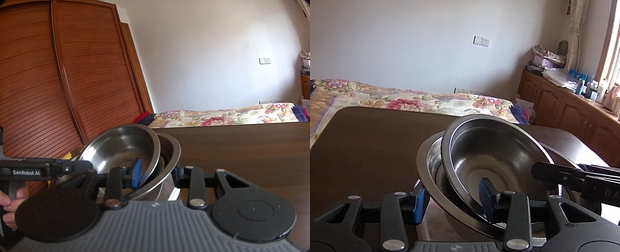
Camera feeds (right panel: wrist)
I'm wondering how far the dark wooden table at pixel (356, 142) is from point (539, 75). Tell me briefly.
Just about 2.09 meters.

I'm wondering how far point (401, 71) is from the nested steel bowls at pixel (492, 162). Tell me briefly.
Just about 2.04 meters.

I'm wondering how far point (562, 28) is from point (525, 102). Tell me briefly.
Just about 1.10 meters.

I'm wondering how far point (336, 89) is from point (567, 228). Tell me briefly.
Just about 1.35 meters.

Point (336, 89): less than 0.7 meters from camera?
No

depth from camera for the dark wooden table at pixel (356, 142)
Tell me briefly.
Somewhere near 0.33 meters.

